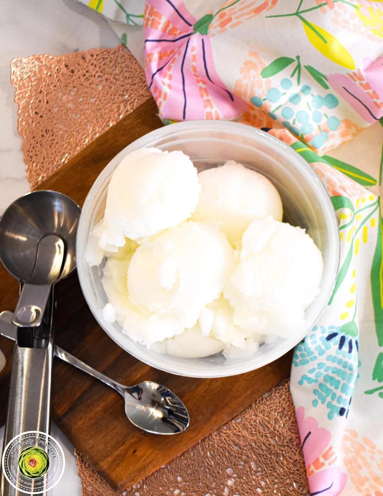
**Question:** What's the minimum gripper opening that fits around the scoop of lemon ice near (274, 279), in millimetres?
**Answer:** 61 mm.

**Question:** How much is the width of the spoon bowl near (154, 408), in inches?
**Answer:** 1.2 in.

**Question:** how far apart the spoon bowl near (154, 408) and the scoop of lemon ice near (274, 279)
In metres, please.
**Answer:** 0.119 m.

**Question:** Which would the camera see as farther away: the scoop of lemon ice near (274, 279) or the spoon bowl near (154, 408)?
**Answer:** The spoon bowl.

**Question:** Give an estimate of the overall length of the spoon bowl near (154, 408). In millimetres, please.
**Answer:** 48 mm.

